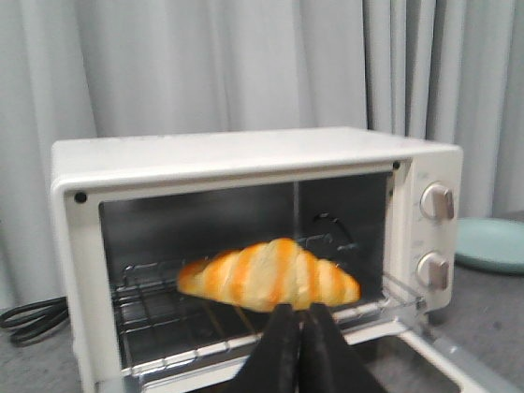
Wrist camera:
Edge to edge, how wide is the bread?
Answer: 5.7 cm
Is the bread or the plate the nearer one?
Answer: the bread
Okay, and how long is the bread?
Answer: 15.7 cm
